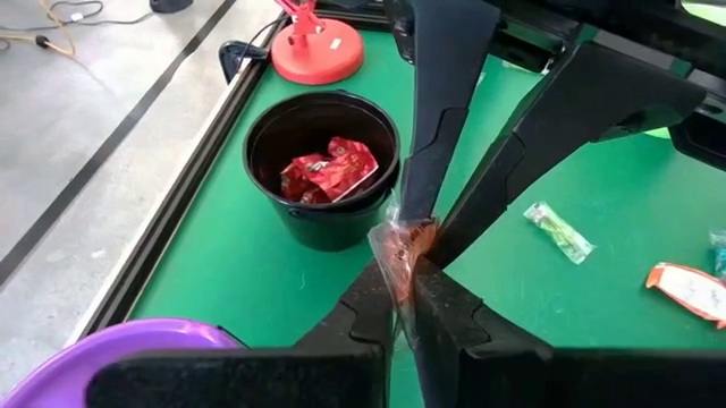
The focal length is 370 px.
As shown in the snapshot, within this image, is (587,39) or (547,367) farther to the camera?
(587,39)

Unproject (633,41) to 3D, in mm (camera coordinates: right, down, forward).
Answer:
(70, -43, 95)

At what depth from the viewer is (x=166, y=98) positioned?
70.84 inches

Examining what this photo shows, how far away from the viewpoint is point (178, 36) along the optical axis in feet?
6.849

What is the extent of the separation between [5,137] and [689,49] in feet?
7.748

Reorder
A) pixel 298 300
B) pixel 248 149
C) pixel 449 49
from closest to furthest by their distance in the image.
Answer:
pixel 449 49 → pixel 248 149 → pixel 298 300

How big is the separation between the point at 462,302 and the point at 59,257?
1.703 meters

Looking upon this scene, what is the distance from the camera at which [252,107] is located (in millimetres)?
536

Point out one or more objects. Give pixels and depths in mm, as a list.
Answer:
- black cup (323, 170): 371 mm

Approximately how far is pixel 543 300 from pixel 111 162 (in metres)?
1.785

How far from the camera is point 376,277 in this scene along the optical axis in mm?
89

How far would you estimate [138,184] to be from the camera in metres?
1.506

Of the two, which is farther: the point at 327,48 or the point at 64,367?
the point at 327,48

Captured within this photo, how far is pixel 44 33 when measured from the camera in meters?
2.122

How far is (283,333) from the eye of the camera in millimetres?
357

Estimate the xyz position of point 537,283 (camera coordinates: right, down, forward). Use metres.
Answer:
(0.179, 0.080, 0.382)

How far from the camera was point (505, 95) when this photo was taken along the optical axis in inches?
21.46

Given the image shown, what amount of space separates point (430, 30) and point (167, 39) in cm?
248.0
